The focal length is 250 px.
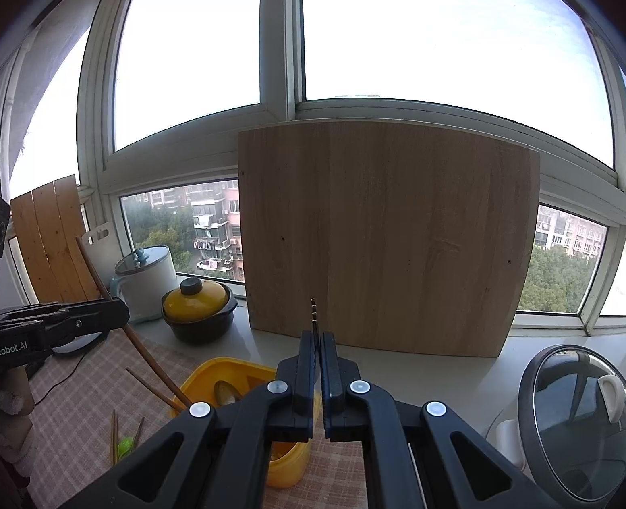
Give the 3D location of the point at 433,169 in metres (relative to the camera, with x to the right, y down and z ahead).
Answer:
(0.188, -0.137, 0.340)

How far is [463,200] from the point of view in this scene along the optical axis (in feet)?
1.11

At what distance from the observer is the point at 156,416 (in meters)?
0.29

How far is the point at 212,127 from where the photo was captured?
1.479 feet

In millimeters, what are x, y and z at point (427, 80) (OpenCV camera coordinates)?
(227, -353, 367)

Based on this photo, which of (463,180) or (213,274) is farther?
(213,274)

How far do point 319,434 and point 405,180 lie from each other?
1.323 ft

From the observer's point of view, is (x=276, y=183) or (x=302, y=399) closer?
(x=302, y=399)

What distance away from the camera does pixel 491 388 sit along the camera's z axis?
1.042 ft

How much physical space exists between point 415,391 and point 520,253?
30.7cm

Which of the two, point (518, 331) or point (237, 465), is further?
point (518, 331)

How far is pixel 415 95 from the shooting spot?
38.8cm

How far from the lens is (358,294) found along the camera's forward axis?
0.43 metres

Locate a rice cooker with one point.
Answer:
(572,428)

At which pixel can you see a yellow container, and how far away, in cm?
(251,374), 26.0 cm

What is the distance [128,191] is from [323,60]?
0.67 m

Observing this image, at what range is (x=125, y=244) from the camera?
0.73 meters

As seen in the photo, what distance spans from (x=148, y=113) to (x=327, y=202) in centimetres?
59.5

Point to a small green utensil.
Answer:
[125,446]

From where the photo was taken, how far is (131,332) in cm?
13.2
